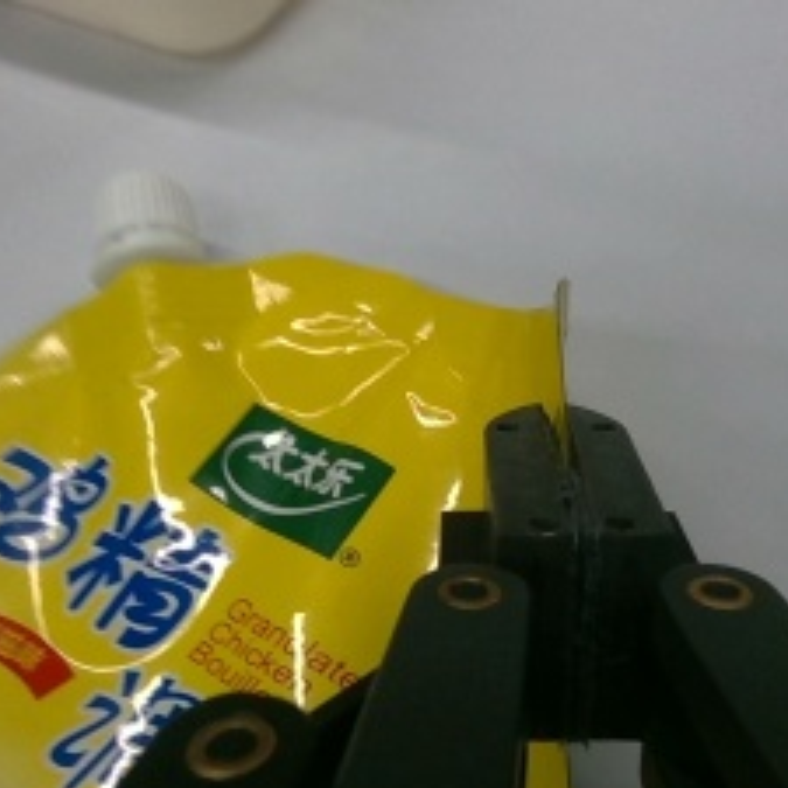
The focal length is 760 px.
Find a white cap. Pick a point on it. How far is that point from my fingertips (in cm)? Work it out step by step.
Where the fingertips would meet: at (542, 464), depth ≈ 11.2 cm
White cap: at (145, 211), depth ≈ 14.8 cm
Forward = object depth - fingertip depth = 14.8 - 11.2 = 3.6 cm
Right of the fingertips ≈ -7.4 cm
Down from the fingertips ≈ -4.7 cm
Straight-line distance = √(forward² + right² + down²) = √(3.6² + (-7.4)² + (-4.7)²) = 9.5 cm
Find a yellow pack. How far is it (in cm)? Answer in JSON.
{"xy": [134, 537], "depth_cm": 12.5}
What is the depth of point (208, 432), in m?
0.135
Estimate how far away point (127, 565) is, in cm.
12.3
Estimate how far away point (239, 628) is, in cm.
11.7
